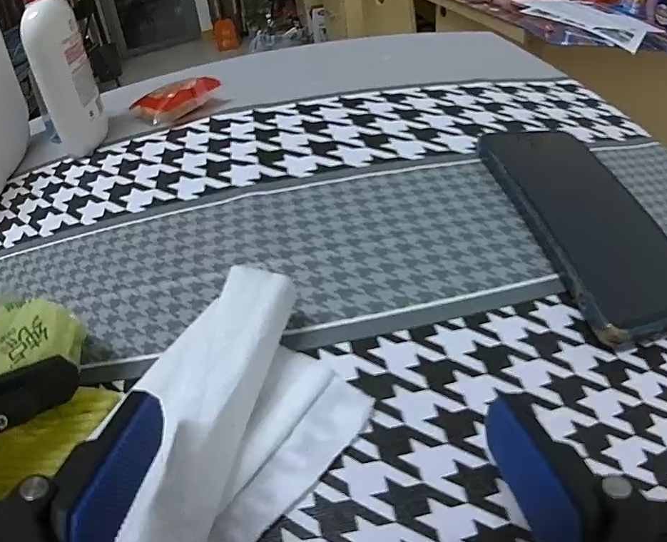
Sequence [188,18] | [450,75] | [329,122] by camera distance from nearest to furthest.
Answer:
[329,122] → [450,75] → [188,18]

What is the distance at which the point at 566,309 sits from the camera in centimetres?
17.6

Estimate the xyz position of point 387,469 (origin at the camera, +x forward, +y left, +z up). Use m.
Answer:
(0.137, -0.018, -0.067)

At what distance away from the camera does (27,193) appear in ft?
0.977

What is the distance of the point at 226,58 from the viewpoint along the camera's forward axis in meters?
2.799

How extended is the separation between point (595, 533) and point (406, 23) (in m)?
1.061

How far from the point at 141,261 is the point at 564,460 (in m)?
0.214

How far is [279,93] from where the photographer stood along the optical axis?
0.362m

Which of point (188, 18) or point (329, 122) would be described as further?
point (188, 18)

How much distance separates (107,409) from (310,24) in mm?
2563

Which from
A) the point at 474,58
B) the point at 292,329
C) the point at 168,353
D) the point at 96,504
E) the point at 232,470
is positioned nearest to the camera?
the point at 96,504

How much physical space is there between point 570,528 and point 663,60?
0.899 metres

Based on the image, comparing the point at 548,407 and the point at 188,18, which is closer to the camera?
the point at 548,407

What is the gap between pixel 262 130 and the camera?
312mm

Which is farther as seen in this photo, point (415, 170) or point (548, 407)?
point (415, 170)

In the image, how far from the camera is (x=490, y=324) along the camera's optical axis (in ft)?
0.575

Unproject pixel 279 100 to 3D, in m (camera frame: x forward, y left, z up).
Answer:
(0.350, 0.045, 0.144)

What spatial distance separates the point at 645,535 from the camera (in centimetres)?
5.1

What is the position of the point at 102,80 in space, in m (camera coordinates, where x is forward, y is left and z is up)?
(2.817, 1.780, 1.481)

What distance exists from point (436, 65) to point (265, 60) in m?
0.182

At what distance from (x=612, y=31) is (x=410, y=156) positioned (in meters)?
0.588

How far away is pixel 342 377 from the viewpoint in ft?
0.540

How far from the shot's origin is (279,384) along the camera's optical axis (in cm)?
16.0
